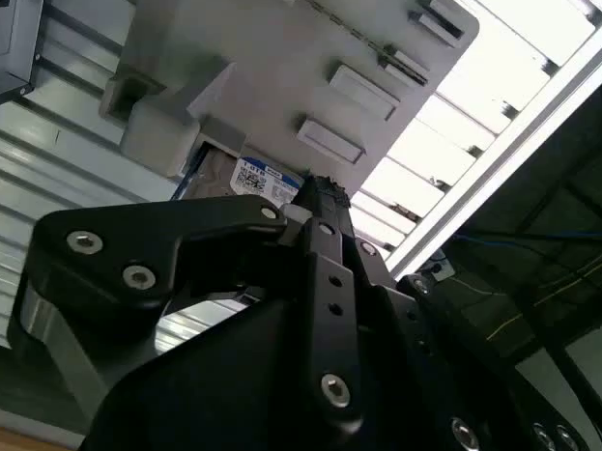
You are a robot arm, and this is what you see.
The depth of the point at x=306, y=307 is eight centimetres.
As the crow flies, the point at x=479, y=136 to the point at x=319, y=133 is fourteen centimetres.
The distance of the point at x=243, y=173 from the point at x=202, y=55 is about nine centimetres.
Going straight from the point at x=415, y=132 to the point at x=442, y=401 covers twenty-eight centimetres.
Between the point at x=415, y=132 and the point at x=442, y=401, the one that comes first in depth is the point at x=442, y=401.
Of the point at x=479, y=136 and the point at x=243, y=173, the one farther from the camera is the point at x=479, y=136.
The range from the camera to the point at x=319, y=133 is thirty-one centimetres.
